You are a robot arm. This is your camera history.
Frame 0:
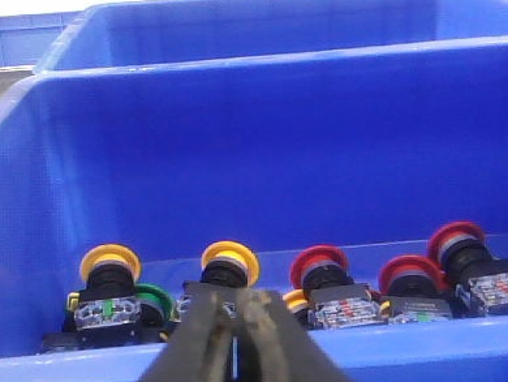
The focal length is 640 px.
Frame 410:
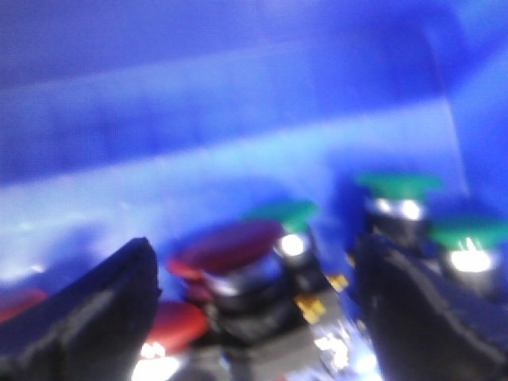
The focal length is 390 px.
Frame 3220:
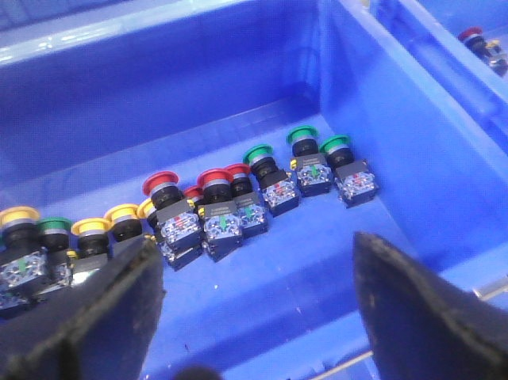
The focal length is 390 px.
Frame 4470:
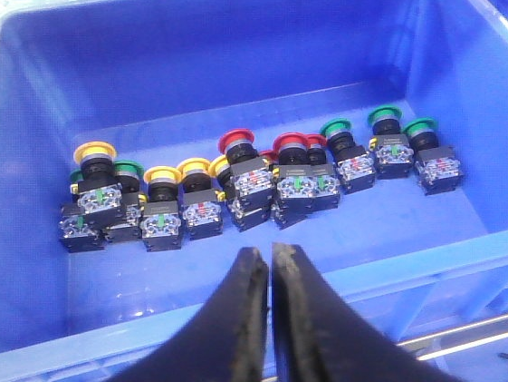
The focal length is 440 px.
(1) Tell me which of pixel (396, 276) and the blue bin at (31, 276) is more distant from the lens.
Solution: Of pixel (396, 276) and the blue bin at (31, 276), the one farther from the camera is the blue bin at (31, 276).
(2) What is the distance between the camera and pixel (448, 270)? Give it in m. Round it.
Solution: Pixel (448, 270) lies at roughly 0.25 m from the camera.
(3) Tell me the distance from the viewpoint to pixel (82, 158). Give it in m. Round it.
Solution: The range from the camera to pixel (82, 158) is 0.43 m.
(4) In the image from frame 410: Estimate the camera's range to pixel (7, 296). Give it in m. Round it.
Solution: The range from the camera to pixel (7, 296) is 0.18 m.
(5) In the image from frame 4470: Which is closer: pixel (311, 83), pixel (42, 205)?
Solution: Between pixel (311, 83) and pixel (42, 205), the one closer to the camera is pixel (42, 205).
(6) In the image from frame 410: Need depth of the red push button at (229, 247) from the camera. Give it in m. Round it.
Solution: The red push button at (229, 247) lies at roughly 0.17 m from the camera.
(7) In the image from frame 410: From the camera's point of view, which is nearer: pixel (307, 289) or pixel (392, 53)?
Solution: The nearer to the camera, of pixel (307, 289) and pixel (392, 53), is pixel (307, 289).
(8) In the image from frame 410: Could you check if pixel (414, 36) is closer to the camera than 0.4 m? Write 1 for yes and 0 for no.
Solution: 1
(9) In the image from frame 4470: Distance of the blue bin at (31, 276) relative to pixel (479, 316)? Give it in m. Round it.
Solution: The direct distance between pixel (479, 316) and the blue bin at (31, 276) works out to 0.36 m.
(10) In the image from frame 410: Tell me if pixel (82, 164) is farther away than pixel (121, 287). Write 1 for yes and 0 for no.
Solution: 1
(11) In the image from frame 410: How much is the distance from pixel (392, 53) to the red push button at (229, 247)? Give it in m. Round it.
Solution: The straight-line distance between pixel (392, 53) and the red push button at (229, 247) is 0.14 m.
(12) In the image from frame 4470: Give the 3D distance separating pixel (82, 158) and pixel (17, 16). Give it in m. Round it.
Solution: A straight line from pixel (82, 158) to pixel (17, 16) would be 0.13 m long.
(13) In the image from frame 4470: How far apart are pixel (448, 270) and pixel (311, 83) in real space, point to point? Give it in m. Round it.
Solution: A straight line from pixel (448, 270) to pixel (311, 83) would be 0.34 m long.
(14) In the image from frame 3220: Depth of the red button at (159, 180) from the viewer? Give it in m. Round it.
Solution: As far as I can tell, the red button at (159, 180) is 0.39 m from the camera.
